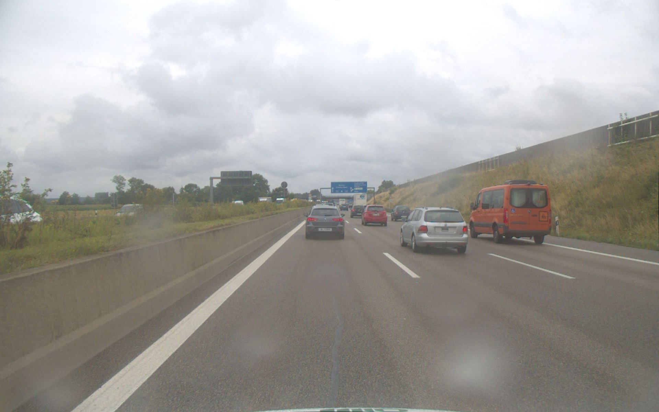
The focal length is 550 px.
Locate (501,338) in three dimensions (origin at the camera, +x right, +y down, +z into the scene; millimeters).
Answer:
(1940, 1509, 6452)

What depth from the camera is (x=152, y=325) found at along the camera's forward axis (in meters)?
6.91

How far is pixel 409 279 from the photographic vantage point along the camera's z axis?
11.4 m

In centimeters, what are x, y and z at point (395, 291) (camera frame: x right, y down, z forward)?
(108, 150, 988)

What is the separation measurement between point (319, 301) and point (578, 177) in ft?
136

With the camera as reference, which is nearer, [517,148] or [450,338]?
[450,338]

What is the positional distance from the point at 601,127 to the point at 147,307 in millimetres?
51932

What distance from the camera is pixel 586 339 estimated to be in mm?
6438

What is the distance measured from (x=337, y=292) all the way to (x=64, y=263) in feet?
16.8

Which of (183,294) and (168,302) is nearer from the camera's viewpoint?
(168,302)

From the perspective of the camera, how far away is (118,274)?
6385 millimetres

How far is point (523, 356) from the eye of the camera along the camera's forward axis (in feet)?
18.5

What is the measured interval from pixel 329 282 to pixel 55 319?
6.45 meters

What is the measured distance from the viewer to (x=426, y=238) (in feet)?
54.2

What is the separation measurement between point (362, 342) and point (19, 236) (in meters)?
5.08

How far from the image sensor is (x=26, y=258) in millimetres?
5890

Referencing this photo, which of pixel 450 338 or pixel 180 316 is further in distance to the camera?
pixel 180 316

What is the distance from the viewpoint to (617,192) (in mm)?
35237

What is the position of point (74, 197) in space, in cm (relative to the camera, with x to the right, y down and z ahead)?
(-479, -10, 1019)

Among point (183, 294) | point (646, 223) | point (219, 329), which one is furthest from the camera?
point (646, 223)

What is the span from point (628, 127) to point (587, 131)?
25.0 feet

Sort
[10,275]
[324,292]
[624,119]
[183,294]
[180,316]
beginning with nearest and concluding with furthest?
[10,275] → [180,316] → [183,294] → [324,292] → [624,119]

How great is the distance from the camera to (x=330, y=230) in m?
22.4
